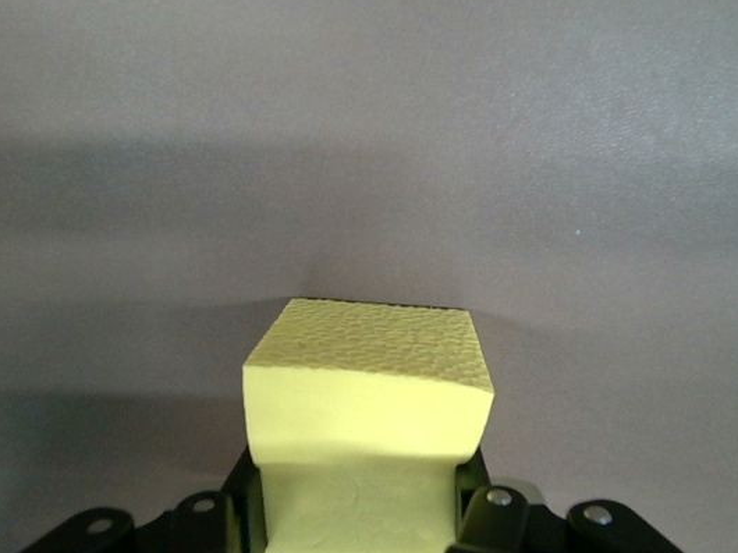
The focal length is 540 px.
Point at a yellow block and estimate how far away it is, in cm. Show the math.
Position in the image: (371, 394)
Edge pixels: (249, 442), (478, 442)
Apparent span = 478 − 249 = 229 px
Physical span ≈ 5.5 cm
Distance = focal length × physical span / apparent span = 540 × 5.5 / 229 = 13.0 cm
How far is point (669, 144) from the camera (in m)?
0.18
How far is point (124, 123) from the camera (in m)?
0.18
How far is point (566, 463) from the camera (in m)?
0.20
